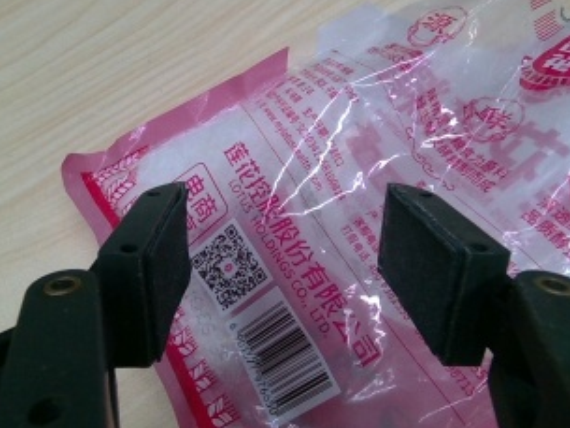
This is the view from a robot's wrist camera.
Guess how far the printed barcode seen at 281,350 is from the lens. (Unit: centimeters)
Roughly 12.4 centimeters

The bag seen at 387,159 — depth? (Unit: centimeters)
Roughly 13.9 centimeters

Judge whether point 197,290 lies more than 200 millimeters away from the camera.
No

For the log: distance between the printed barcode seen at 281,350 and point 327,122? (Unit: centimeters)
Roughly 7.6 centimeters

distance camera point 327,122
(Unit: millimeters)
Roughly 139 millimeters

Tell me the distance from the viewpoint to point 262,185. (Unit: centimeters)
Roughly 13.4 centimeters

